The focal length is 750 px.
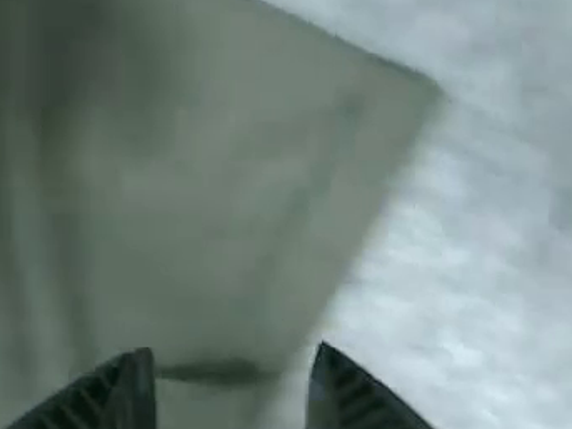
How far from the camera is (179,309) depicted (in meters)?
0.19

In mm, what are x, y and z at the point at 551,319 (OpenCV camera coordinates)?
(67, 27, 202)

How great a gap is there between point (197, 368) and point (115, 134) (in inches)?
2.58

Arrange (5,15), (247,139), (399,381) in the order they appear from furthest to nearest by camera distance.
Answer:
(399,381), (247,139), (5,15)

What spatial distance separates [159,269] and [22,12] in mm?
68

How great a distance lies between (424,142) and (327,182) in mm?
24

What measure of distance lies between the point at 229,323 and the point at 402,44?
0.08m

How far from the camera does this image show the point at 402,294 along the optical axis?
0.641 ft

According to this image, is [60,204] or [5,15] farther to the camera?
[60,204]

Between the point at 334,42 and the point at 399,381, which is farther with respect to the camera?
the point at 399,381

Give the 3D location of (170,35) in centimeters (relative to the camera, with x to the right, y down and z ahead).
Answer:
(-2.6, -4.0, 16.9)

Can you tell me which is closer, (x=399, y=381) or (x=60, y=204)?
(x=60, y=204)

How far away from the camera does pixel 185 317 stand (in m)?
0.19

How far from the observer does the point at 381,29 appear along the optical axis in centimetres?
17.4

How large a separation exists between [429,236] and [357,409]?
3.35 inches

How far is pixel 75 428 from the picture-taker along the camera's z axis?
0.344 ft

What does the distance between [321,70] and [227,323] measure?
67 millimetres

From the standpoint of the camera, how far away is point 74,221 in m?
0.18

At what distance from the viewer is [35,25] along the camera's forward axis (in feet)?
0.53

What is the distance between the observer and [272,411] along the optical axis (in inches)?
8.02

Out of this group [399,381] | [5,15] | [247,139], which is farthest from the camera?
[399,381]

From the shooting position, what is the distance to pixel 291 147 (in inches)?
7.10

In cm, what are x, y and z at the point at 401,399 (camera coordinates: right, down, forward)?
(1.7, 2.8, 11.5)
